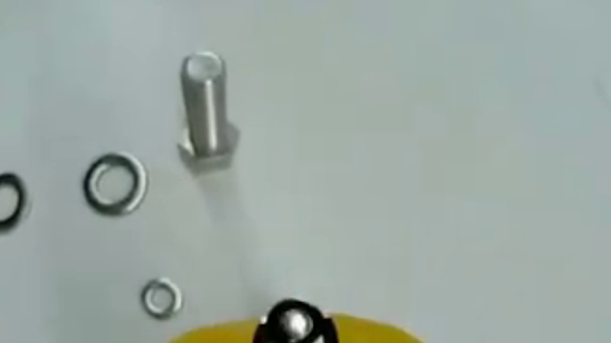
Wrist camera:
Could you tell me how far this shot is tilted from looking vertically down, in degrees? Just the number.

28

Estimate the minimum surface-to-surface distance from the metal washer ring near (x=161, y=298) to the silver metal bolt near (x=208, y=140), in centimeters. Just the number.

6.2

